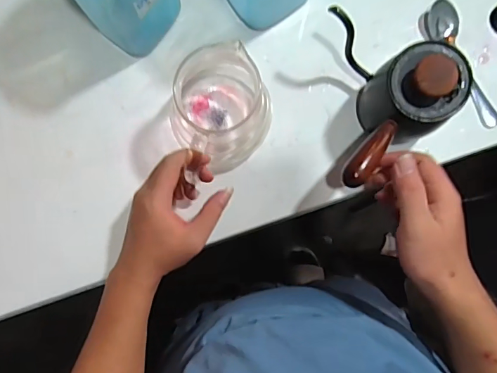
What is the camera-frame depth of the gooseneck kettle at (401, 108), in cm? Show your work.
Edge pixels: (345, 11), (345, 185)
True size parallel to the image plane: about 16.3 cm
Size in pixels = 185 - 11 = 174 px
Focal length: about 410 px
Depth = focal length * true size / size in pixels = 410 * 16.3 / 174 = 38.4 cm
